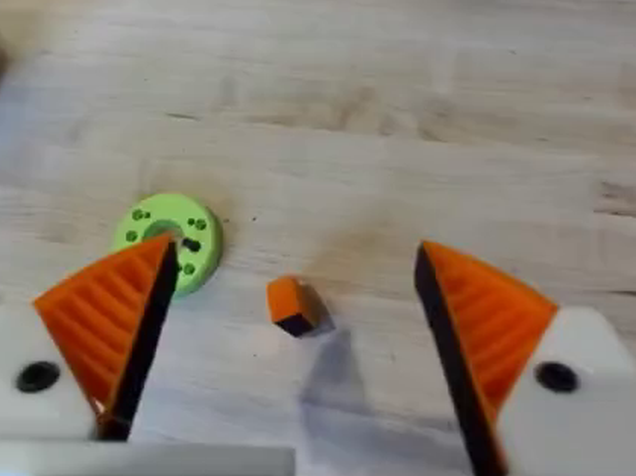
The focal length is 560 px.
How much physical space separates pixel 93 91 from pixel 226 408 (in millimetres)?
328

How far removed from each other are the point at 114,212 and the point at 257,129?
5.80 inches

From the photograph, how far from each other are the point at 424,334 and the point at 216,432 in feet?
0.575

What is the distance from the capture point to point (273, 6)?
0.530m

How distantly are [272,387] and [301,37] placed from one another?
316mm

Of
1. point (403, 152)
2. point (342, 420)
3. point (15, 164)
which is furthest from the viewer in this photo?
point (15, 164)

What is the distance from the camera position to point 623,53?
0.472 m

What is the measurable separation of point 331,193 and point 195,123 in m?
0.145

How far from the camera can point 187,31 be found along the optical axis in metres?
0.535

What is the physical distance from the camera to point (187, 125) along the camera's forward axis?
0.504 metres

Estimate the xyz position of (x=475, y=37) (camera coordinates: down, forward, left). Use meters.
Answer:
(-0.175, 0.494, -0.136)

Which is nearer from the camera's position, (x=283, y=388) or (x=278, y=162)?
(x=283, y=388)

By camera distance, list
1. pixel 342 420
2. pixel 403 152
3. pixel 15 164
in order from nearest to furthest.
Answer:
pixel 342 420
pixel 403 152
pixel 15 164

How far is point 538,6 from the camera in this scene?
495 mm

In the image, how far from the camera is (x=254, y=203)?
47.3cm

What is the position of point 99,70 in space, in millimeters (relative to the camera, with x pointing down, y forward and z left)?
(-165, 534, 215)

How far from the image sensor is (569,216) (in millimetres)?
438

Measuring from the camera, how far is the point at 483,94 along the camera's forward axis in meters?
0.477

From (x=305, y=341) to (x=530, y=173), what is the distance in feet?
0.728

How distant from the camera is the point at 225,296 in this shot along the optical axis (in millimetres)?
451

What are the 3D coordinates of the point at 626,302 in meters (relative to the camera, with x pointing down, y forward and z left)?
(0.047, 0.415, -0.221)

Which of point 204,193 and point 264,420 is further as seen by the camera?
point 204,193

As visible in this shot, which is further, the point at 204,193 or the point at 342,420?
the point at 204,193
